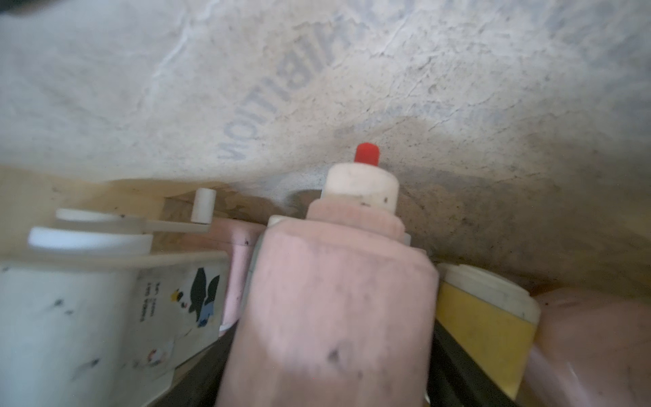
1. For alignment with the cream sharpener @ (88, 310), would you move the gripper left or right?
Left for the cream sharpener @ (88, 310).
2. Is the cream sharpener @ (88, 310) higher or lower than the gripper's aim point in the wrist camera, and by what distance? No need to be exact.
Roughly 1 inch up.
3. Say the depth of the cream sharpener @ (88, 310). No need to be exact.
Maybe 3 inches.
